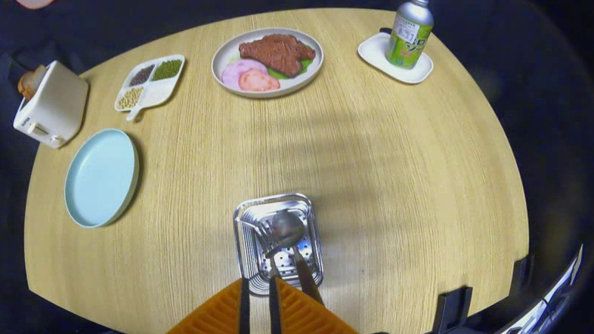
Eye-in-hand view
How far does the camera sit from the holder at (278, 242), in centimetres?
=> Maybe 27.5 cm.
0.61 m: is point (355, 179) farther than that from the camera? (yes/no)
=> no
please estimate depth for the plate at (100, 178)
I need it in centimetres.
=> Its depth is about 34.5 cm.
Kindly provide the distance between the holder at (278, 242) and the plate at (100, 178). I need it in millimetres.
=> I get 362 mm.
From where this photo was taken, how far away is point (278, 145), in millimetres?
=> That's 351 mm.
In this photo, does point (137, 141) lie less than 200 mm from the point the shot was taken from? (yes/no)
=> no
